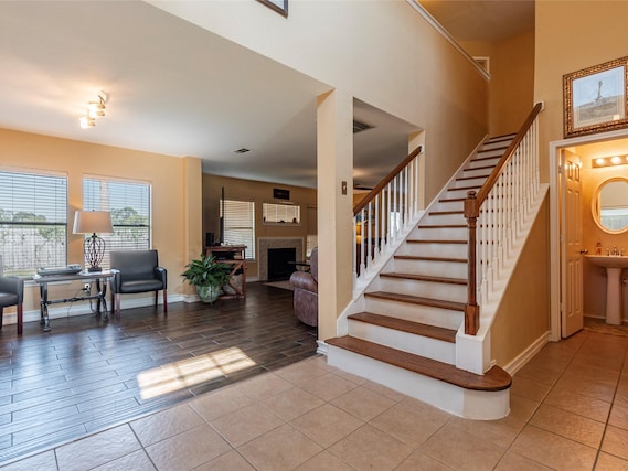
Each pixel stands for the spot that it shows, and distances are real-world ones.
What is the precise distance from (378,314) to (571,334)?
2389mm

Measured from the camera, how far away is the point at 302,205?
30.0 ft

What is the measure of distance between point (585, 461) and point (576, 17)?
4.18 m

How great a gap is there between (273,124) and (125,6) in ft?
6.75

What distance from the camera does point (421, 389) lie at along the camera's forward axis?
2199 mm

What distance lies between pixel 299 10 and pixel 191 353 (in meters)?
3.22

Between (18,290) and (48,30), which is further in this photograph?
(18,290)

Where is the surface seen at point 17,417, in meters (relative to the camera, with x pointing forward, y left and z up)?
(2.12, 1.88, -1.16)

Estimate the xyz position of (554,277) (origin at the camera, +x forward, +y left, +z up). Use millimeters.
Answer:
(3339, -2591, -452)

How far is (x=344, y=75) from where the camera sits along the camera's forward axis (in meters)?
3.00

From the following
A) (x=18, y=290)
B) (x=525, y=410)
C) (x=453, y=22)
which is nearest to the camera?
(x=525, y=410)

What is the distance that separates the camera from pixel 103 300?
4732mm

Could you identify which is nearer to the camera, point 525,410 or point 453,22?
point 525,410

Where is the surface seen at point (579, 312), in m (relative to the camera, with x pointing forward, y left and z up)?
(3.71, -3.19, -0.93)

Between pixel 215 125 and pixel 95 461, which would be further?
pixel 215 125

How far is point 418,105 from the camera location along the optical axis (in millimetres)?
3909

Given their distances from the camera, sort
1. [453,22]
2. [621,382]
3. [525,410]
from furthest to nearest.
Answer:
[453,22]
[621,382]
[525,410]

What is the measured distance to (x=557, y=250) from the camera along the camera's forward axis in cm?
337

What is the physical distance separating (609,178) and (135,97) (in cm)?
572

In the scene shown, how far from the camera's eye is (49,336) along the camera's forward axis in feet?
12.3

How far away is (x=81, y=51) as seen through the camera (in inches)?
94.5

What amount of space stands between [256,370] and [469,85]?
202 inches

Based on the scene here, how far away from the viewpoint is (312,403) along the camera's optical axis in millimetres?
2197
